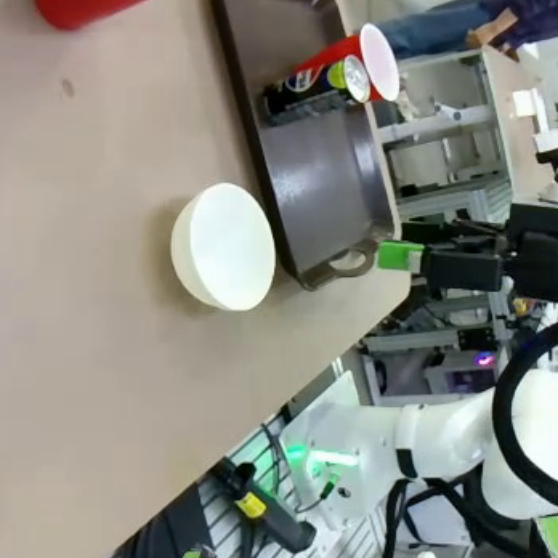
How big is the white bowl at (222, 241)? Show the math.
Physical span: about 12.1 cm
Opposite edges: (222, 183), (222, 308)
Span in the image = 308 - 183 = 125 px
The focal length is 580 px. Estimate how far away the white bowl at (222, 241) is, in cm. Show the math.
Depth = focal length * physical span / span in the image = 580 * 12.1 / 125 = 56.1 cm
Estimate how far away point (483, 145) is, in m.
2.953
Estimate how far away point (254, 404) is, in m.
0.693
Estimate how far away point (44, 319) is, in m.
0.420
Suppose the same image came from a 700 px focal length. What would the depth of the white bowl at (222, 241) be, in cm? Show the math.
Depth = focal length * physical span / span in the image = 700 * 12.1 / 125 = 67.8 cm
